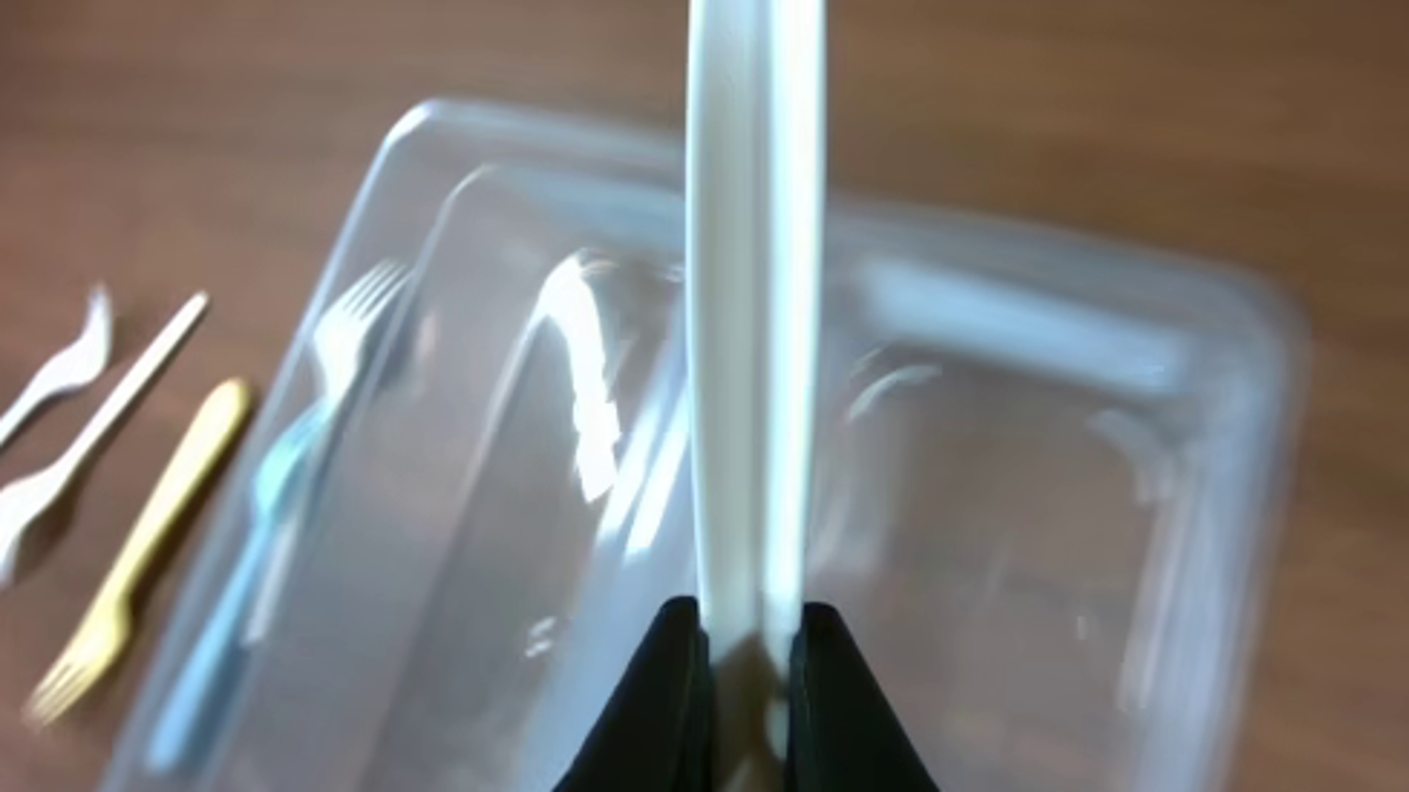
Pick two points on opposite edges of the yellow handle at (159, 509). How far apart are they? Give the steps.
True size ≈ 11.5 cm
Opposite edges: (99, 600), (244, 382)
Apparent size = sqrt((244 - 99)^2 + (600 - 382)^2) = 262 px
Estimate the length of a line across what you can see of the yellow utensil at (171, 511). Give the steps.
True size ≈ 16.5 cm
Opposite edges: (49, 720), (246, 385)
Apparent size = sqrt((246 - 49)^2 + (720 - 385)^2) = 389 px
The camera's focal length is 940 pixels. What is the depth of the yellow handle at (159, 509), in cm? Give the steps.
Distance from the camera = focal length * true size / apparent size = 940 * 11.5 / 262 = 41.3 cm
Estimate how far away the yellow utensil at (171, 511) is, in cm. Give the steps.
Distance from the camera = focal length * true size / apparent size = 940 * 16.5 / 389 = 39.9 cm
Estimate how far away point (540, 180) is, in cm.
40.2
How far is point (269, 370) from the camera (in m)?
0.421
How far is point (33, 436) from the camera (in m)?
0.460
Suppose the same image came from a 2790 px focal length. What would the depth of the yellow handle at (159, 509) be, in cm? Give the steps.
Distance from the camera = focal length * true size / apparent size = 2790 * 11.5 / 262 = 122.5 cm
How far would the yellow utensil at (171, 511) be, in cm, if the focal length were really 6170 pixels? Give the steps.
Distance from the camera = focal length * true size / apparent size = 6170 * 16.5 / 389 = 261.7 cm
